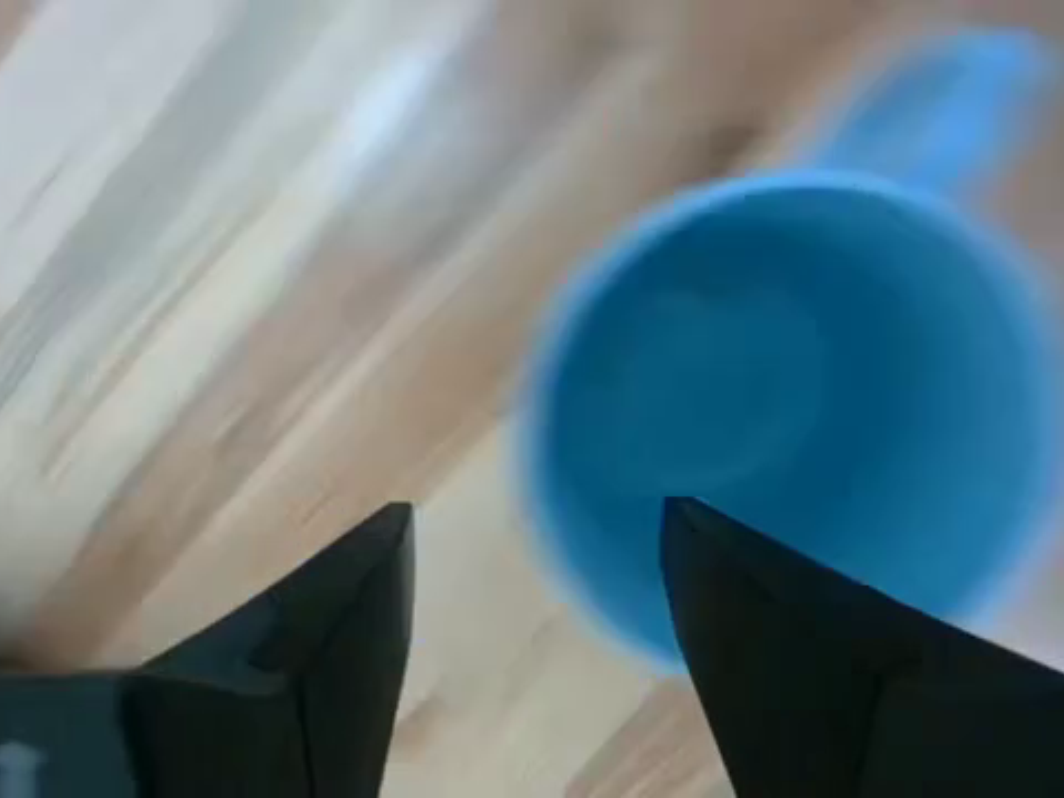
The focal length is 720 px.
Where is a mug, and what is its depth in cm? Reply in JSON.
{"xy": [805, 380], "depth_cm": 19.7}
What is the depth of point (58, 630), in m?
0.235
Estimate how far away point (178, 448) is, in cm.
22.1
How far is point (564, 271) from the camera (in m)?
0.202
